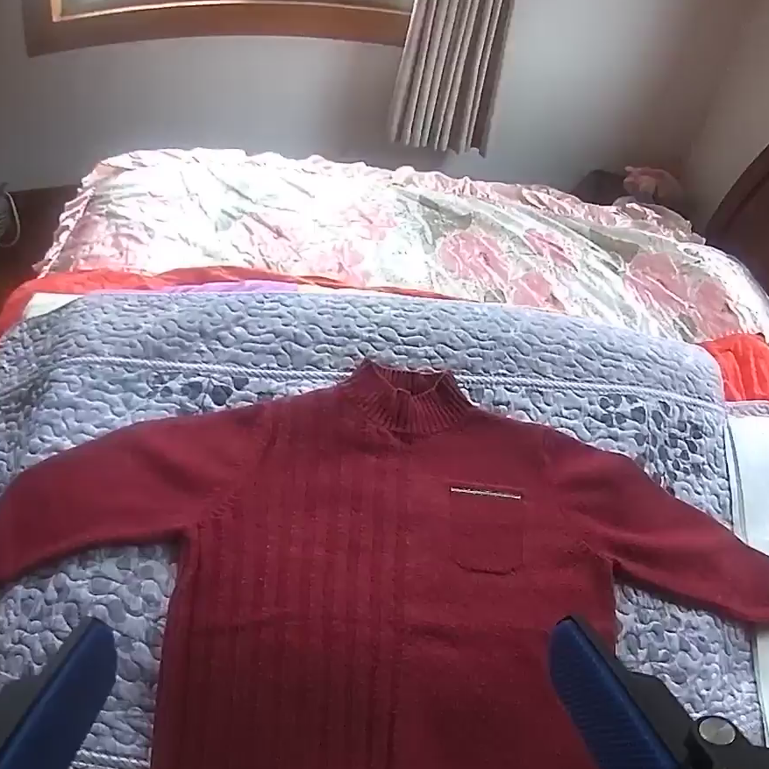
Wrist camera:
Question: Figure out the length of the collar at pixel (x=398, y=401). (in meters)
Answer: 0.165 m

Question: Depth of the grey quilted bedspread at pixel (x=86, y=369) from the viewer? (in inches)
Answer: 26.3 in

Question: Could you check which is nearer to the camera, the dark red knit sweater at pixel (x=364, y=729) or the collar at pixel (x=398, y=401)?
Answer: the dark red knit sweater

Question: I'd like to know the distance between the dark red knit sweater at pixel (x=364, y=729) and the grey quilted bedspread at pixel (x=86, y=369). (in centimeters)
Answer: 56.2 cm

